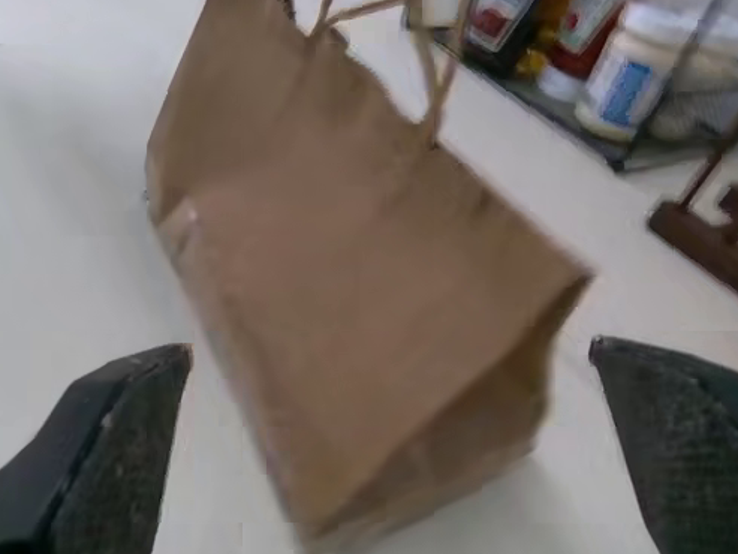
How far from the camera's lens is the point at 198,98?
0.798 feet

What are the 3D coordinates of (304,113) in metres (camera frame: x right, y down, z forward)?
(-0.023, -0.057, 0.207)

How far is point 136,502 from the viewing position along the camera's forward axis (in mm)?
74

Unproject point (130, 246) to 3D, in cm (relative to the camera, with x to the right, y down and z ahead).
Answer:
(-11.0, -1.4, 26.7)

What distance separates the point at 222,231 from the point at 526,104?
408 millimetres

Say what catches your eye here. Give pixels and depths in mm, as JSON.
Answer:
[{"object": "bag", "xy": [354, 322], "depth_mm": 173}]

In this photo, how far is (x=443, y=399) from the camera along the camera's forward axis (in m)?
0.15

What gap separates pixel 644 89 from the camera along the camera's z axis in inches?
19.69

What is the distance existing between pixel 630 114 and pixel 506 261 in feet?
1.39

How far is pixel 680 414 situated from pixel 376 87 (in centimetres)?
13.7

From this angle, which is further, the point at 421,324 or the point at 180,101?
the point at 180,101

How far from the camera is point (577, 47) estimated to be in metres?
0.55

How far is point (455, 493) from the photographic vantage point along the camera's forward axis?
195mm

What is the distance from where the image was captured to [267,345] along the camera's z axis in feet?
0.64

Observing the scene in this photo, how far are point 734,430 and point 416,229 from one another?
106 mm

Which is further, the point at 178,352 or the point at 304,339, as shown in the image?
the point at 304,339

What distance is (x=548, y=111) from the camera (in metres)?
0.54

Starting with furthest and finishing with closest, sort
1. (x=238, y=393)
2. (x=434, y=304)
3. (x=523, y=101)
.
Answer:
1. (x=523, y=101)
2. (x=238, y=393)
3. (x=434, y=304)
